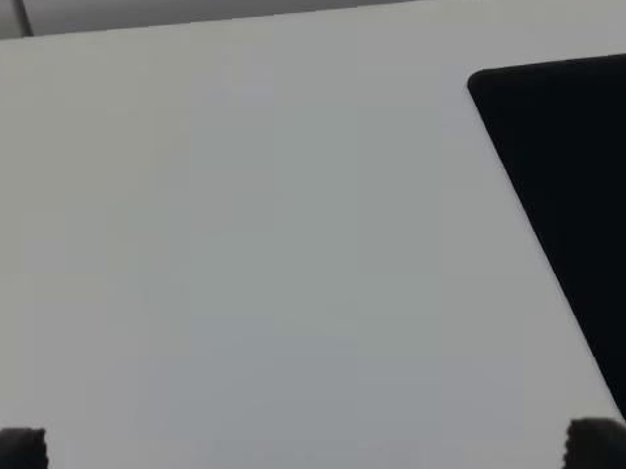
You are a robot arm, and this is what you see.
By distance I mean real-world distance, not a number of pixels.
Query: How far off is the spot at pixel (467, 155) from the spot at pixel (47, 158)? Round it. Answer in a sentence.
Result: The distance is about 0.26 m.
Query: Along the viewing direction, how far away is the spot at pixel (47, 158)? Round it. Answer in a sentence.
Result: I'd estimate 0.49 m.
Query: Is the spot at pixel (134, 408) nearer to the camera than the spot at pixel (176, 97), or the other way round? Tell me briefly.
Result: The spot at pixel (134, 408).
Query: How far away does the spot at pixel (522, 443) sit from the point where this was shot? Round it. Tell me briefly.
Result: About 0.36 m from the camera.
Query: How much distance separates the camera from the spot at pixel (467, 155)? Round it. Answer in a sentence.
Result: I'd estimate 0.49 m.
Query: Camera-to-spot at pixel (72, 224) range? Round it. Answer in a sentence.
Result: The depth is 0.45 m.
Query: Need depth of the spot at pixel (178, 140) from the camera. Round it. Answer in a sentence.
Result: It's 0.50 m away.
Query: The spot at pixel (522, 443) from the spot at pixel (72, 224), distance? Round it. Tell me briefly.
Result: Somewhere around 0.27 m.
